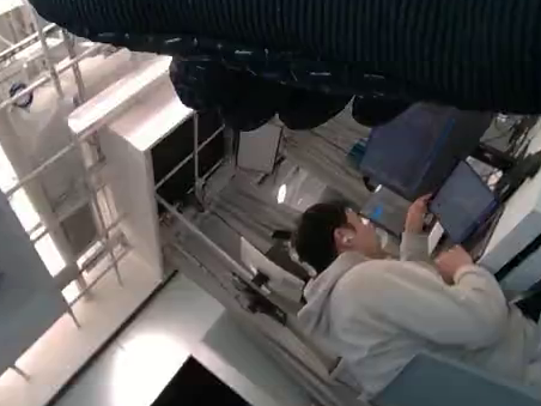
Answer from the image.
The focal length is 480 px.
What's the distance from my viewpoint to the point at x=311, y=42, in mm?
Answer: 67 mm, roughly.
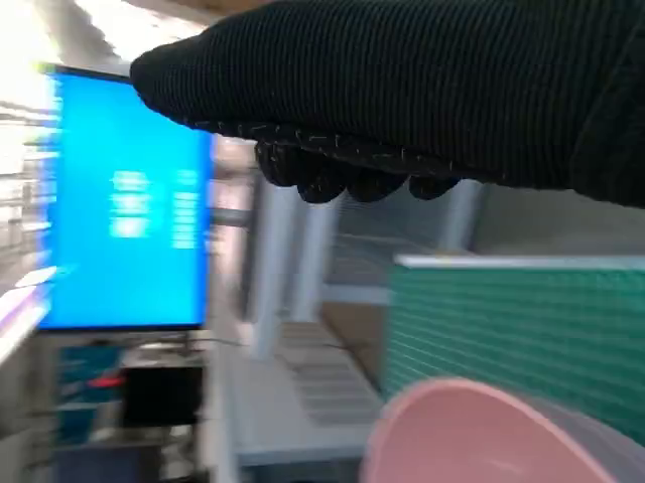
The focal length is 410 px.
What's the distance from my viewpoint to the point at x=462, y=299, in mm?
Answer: 312 mm, roughly.
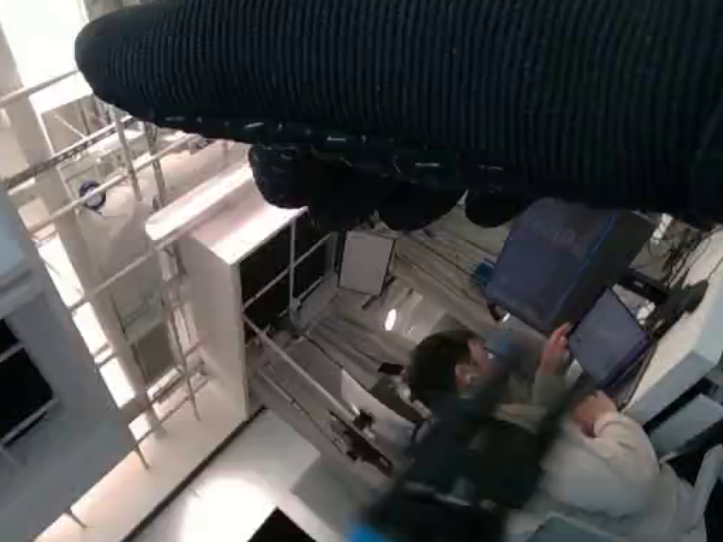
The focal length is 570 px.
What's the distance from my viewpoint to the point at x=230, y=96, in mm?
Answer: 73 mm, roughly.
